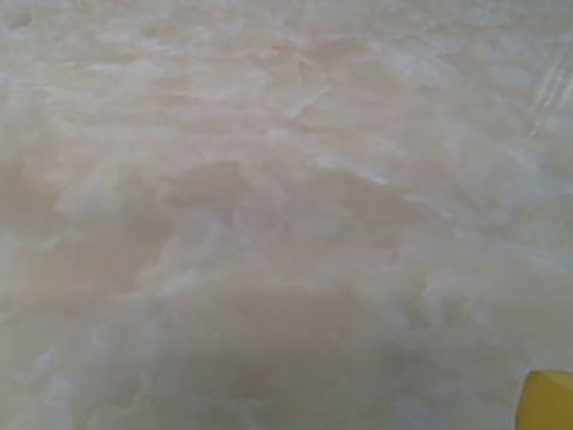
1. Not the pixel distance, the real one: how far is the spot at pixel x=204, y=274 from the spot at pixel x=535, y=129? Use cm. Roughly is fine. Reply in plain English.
roughly 18cm
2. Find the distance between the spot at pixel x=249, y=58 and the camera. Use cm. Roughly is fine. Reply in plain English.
Its depth is about 31cm.
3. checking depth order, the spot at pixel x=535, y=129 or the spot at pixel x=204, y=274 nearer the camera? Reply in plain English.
The spot at pixel x=204, y=274 is nearer.
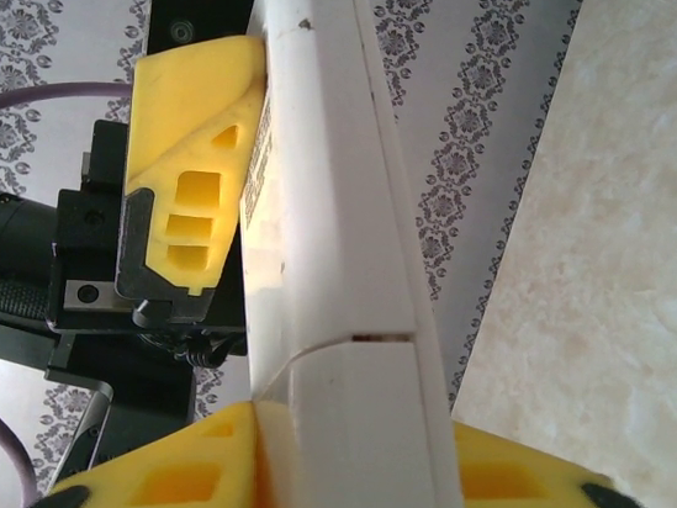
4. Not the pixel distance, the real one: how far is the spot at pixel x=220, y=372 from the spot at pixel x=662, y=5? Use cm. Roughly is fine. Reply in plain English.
roughly 64cm
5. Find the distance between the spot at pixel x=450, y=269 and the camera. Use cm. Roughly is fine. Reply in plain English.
Its depth is about 69cm.
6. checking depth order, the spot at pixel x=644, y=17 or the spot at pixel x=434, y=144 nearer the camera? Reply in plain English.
The spot at pixel x=644, y=17 is nearer.
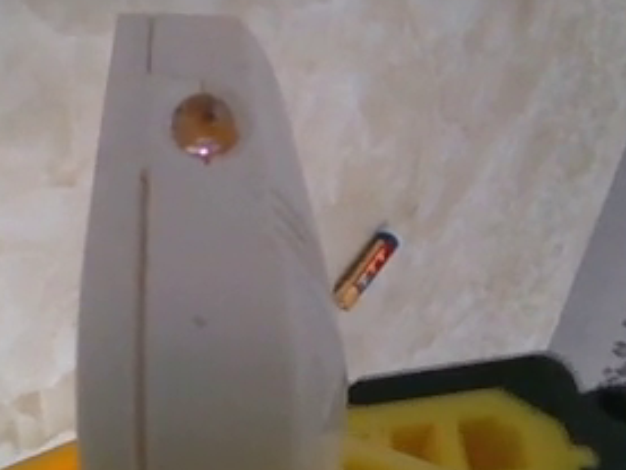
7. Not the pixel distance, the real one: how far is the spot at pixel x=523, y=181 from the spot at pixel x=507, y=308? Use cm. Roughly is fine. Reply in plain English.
roughly 11cm
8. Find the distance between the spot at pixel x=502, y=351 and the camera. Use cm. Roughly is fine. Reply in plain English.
Its depth is about 67cm.
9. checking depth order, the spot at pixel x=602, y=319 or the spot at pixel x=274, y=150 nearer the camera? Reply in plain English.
The spot at pixel x=274, y=150 is nearer.
